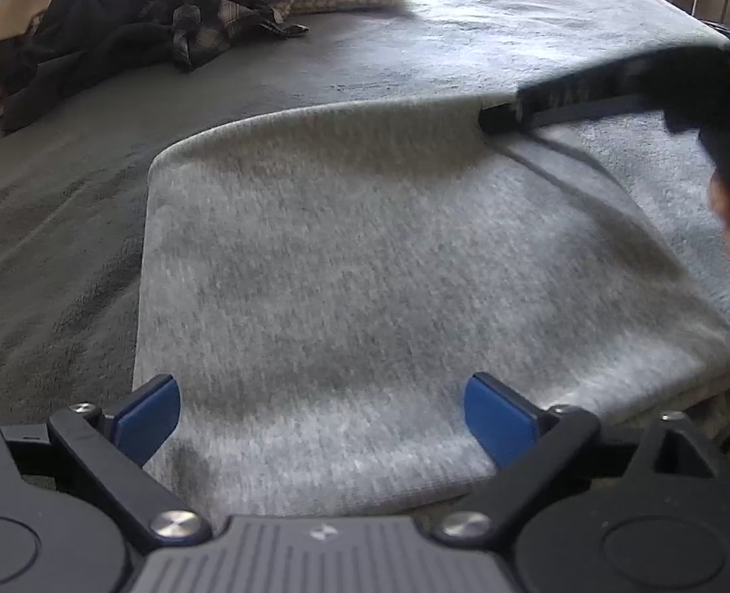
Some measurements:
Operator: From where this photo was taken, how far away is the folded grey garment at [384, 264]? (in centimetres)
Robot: 19
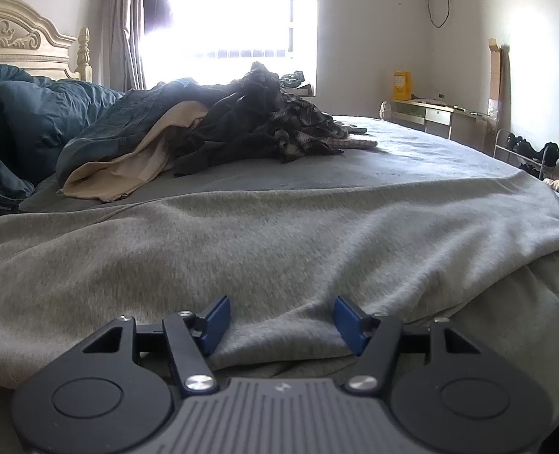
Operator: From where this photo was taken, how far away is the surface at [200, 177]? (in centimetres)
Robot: 45
